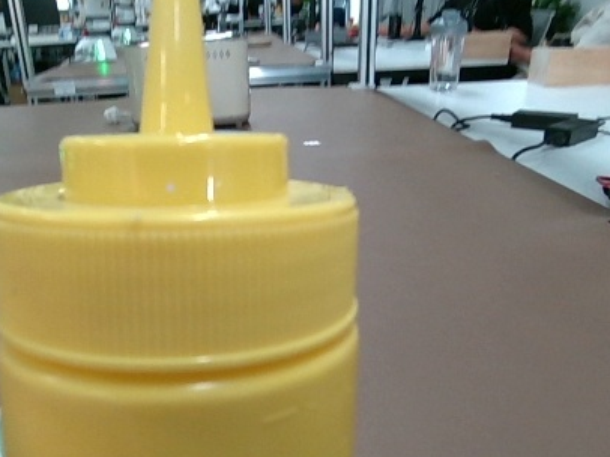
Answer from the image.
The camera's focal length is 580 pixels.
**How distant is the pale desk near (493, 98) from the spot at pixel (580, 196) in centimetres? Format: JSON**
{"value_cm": 81.7}

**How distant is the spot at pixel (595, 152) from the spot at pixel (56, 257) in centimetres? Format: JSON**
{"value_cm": 106.1}

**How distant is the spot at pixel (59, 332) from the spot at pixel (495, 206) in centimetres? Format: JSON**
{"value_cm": 71.2}

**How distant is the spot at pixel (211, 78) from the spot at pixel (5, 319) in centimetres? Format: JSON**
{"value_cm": 116.6}

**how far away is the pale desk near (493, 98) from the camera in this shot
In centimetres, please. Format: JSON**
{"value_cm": 152.6}

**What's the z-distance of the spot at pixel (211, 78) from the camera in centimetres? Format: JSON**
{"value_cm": 118.7}

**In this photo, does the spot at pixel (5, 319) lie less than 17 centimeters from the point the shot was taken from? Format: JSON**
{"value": true}

